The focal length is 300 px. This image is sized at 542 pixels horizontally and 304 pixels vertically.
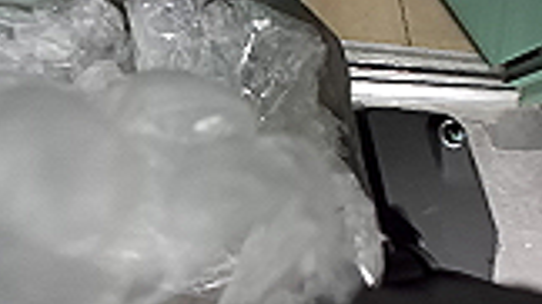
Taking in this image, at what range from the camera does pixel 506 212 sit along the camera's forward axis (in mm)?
1023

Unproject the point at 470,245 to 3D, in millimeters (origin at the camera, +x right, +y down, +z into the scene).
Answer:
(361, 170, 555)

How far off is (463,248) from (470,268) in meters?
0.035

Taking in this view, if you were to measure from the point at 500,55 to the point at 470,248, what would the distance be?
0.724 metres

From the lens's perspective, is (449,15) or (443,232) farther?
(449,15)

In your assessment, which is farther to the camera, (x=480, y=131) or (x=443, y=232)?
(x=480, y=131)

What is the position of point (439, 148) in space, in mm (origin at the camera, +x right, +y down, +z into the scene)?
(329, -7, 594)

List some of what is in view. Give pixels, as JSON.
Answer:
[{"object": "trash bag", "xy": [172, 178]}, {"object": "shiny metal strip", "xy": [439, 81]}]

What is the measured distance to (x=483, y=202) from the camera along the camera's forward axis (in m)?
0.594

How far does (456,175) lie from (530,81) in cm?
65.3

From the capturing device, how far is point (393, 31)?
978 millimetres

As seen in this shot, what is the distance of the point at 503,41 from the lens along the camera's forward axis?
0.936 m

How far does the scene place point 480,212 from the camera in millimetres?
583

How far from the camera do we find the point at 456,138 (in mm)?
605

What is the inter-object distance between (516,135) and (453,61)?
1.397ft

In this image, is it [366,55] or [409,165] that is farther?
[366,55]

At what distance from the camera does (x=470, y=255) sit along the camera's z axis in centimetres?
54.9

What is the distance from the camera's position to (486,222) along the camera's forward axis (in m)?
0.583
